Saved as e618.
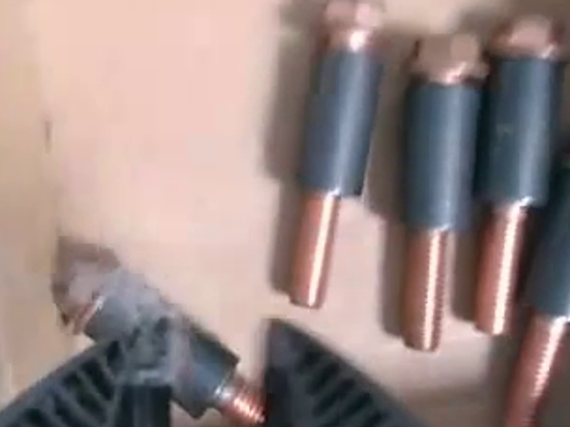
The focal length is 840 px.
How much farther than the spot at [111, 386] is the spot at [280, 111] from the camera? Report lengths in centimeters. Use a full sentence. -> In this image, the spot at [280, 111] is behind the spot at [111, 386] by roughly 9.9 centimetres.
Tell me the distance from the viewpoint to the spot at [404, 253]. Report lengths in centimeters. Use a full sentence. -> In this image, the depth of the spot at [404, 253] is roughly 21.2 centimetres.
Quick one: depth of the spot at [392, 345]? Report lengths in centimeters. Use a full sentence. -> The camera sees the spot at [392, 345] at a depth of 21.3 centimetres.
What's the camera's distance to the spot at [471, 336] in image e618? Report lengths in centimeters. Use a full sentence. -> The spot at [471, 336] in image e618 sits 21.3 centimetres from the camera.
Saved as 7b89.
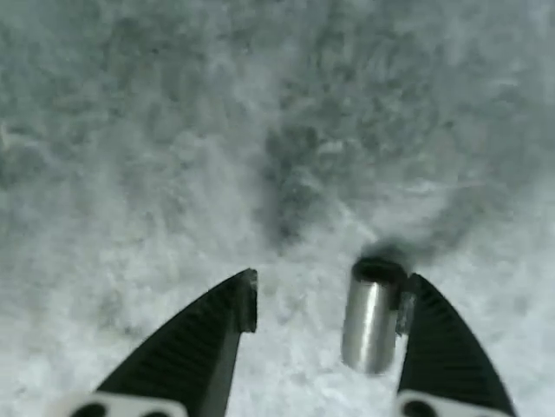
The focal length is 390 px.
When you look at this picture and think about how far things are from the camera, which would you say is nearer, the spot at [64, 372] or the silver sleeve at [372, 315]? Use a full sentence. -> In the depth comparison of the spot at [64, 372] and the silver sleeve at [372, 315], the closer one is the silver sleeve at [372, 315].
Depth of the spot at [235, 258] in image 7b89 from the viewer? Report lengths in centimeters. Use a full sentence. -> The spot at [235, 258] in image 7b89 has a depth from the camera of 12.9 centimetres.
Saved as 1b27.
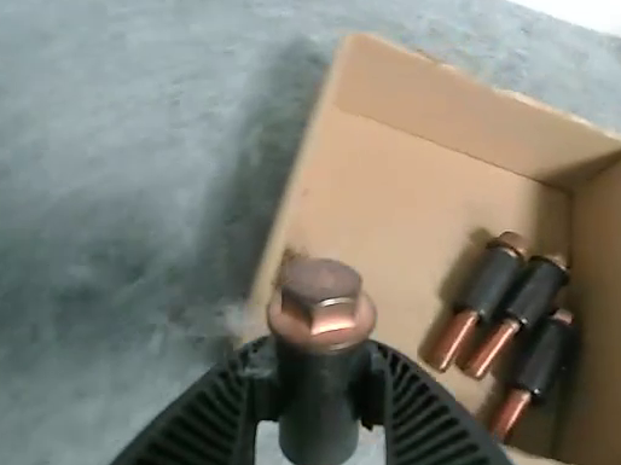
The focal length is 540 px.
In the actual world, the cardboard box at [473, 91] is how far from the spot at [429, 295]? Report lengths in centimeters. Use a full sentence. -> The spot at [429, 295] lies at a distance from the cardboard box at [473, 91] of about 9.9 centimetres.
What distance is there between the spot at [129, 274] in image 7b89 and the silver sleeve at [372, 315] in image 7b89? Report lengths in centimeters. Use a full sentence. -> The straight-line distance between the spot at [129, 274] in image 7b89 and the silver sleeve at [372, 315] in image 7b89 is 8.0 centimetres.
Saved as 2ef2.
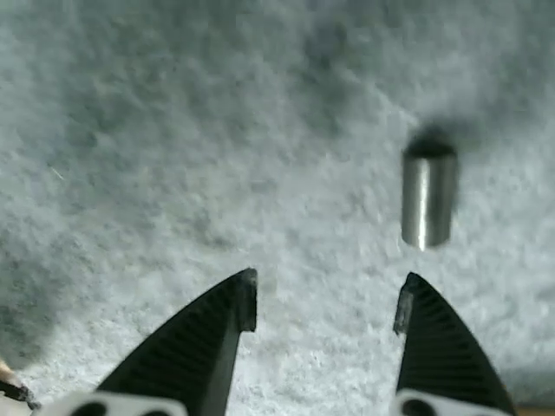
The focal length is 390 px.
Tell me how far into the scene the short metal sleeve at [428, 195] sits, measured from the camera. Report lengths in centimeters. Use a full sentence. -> The picture puts the short metal sleeve at [428, 195] at a depth of 13.4 centimetres.
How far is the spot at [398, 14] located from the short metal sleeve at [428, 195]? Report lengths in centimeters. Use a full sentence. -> The segment joining the spot at [398, 14] and the short metal sleeve at [428, 195] has a length of 5.9 centimetres.
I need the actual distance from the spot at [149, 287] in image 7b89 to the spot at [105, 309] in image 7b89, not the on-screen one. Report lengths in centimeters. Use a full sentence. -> The straight-line distance between the spot at [149, 287] in image 7b89 and the spot at [105, 309] in image 7b89 is 1.9 centimetres.
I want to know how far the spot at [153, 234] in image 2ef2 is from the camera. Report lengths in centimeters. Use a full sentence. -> From the look of it, the spot at [153, 234] in image 2ef2 is 17.1 centimetres from the camera.
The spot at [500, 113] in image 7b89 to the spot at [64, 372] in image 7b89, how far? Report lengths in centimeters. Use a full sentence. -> The straight-line distance between the spot at [500, 113] in image 7b89 and the spot at [64, 372] in image 7b89 is 17.4 centimetres.
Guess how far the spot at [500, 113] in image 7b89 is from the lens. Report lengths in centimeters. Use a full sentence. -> The picture puts the spot at [500, 113] in image 7b89 at a depth of 11.0 centimetres.
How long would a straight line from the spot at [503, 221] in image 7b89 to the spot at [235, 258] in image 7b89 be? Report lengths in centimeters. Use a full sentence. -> The actual distance between the spot at [503, 221] in image 7b89 and the spot at [235, 258] in image 7b89 is close to 8.6 centimetres.
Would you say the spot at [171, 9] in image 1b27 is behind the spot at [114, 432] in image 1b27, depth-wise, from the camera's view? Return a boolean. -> True
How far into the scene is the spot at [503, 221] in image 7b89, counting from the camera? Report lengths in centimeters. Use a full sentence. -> From where the picture was taken, the spot at [503, 221] in image 7b89 is about 12.4 centimetres away.
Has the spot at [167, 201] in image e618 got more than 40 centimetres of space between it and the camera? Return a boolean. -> False
